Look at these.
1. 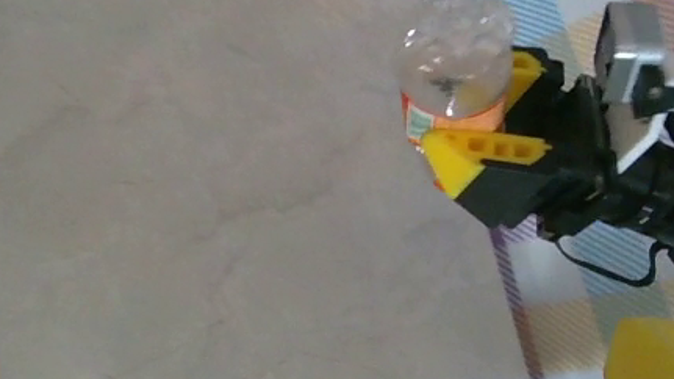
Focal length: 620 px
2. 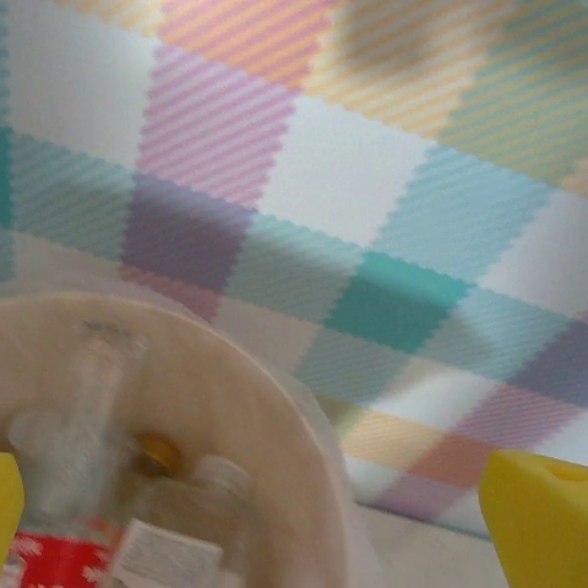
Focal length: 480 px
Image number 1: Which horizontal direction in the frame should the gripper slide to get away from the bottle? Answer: Left.
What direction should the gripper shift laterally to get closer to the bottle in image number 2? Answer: Left.
